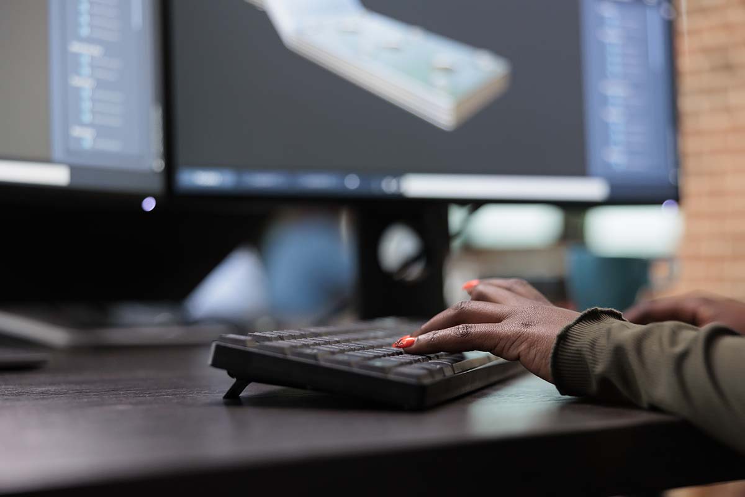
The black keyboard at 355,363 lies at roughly 747mm from the camera.
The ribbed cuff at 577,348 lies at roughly 797mm from the camera.
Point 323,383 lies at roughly 750mm from the camera.
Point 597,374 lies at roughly 779mm from the camera.
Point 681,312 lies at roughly 1154mm from the camera.
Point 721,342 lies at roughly 752mm from the camera.
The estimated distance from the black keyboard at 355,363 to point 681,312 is 530mm.
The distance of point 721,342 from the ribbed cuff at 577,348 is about 102mm.
